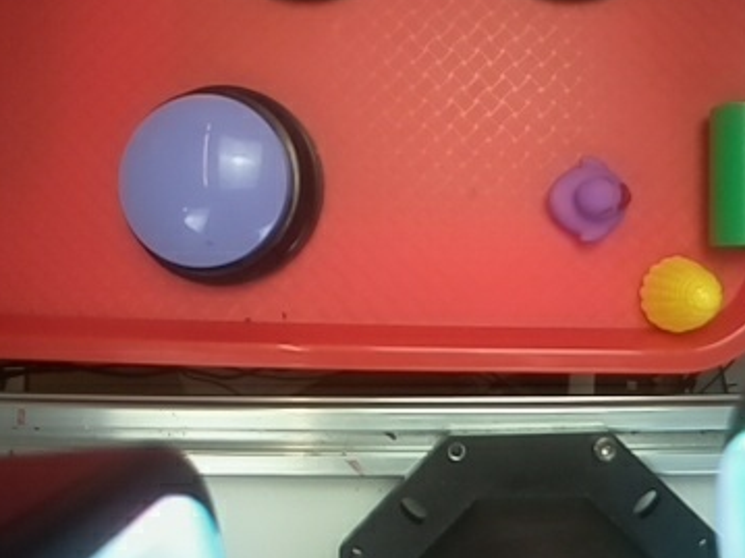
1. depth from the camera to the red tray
Approximately 0.299 m
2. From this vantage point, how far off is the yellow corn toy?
Approximately 0.288 m
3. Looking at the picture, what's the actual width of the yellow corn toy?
Approximately 0.035 m
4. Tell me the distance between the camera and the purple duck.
Approximately 0.286 m
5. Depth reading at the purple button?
Approximately 0.274 m
